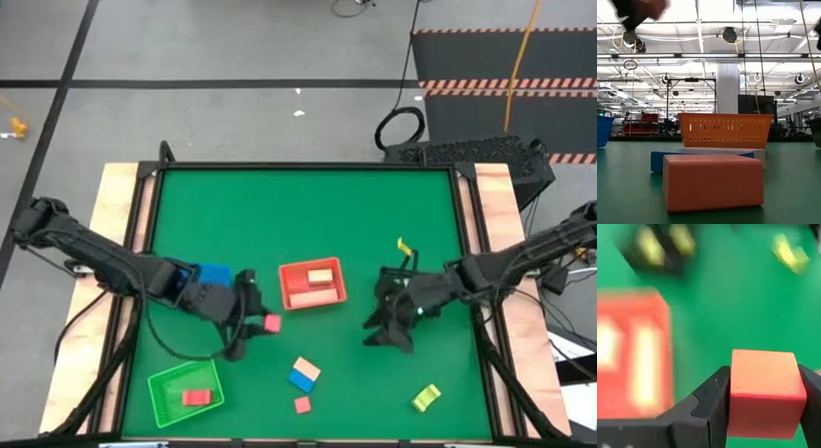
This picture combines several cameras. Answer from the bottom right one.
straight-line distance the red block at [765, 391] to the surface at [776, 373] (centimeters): 1.2
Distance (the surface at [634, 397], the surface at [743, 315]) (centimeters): 20.1
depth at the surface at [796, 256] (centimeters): 43.1
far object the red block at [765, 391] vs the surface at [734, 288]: surface at [734, 288]
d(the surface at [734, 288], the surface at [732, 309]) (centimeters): 4.7
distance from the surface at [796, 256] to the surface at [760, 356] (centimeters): 41.3
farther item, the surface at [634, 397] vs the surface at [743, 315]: surface at [743, 315]
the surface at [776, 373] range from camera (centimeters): 8.7
